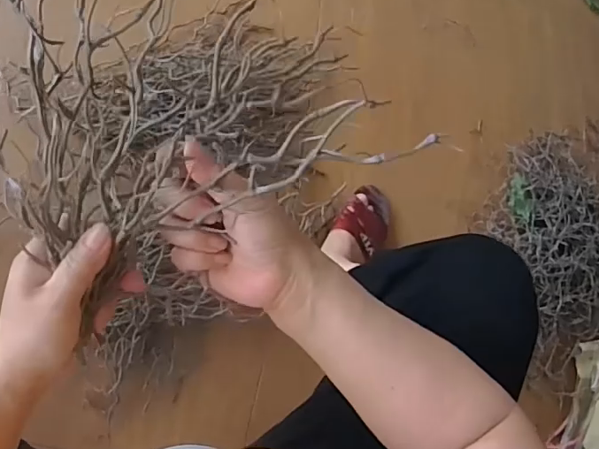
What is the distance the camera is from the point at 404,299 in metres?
0.51

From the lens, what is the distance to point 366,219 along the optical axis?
908 mm

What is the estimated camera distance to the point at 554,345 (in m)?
0.98

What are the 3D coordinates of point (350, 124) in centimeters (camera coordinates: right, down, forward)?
(9.7, -17.9, 98.2)

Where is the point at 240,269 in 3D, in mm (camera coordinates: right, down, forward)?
(-41, 31, 374)

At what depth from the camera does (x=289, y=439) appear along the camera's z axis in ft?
1.74

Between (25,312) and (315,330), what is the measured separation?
198mm

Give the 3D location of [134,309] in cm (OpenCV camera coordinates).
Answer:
(-24.0, 12.5, 76.4)

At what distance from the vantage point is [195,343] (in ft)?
2.68

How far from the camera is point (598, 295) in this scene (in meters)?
1.01

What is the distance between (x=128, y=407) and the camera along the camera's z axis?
2.532ft

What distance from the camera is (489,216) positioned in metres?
1.00

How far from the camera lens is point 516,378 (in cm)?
47.0
